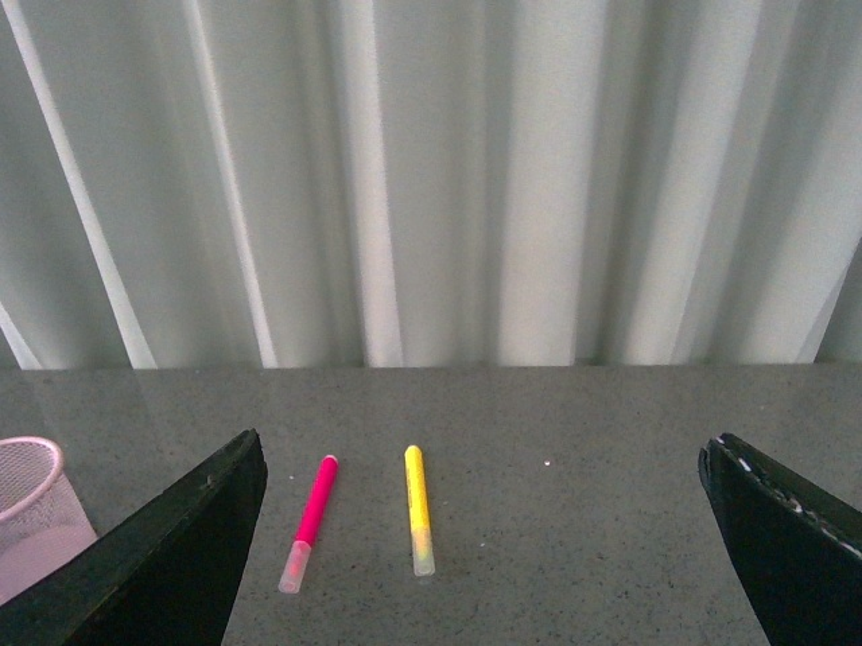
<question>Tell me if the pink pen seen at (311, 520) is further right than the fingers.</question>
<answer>no</answer>
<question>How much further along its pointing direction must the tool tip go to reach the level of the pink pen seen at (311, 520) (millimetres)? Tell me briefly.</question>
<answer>Close to 224 millimeters.</answer>
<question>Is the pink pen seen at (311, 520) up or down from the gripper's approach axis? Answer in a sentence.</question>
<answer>It's down.</answer>
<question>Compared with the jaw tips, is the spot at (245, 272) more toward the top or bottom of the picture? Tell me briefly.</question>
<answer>The spot at (245, 272) is closer to the top edge than the jaw tips.</answer>
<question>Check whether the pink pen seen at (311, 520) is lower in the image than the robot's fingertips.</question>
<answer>Yes.</answer>
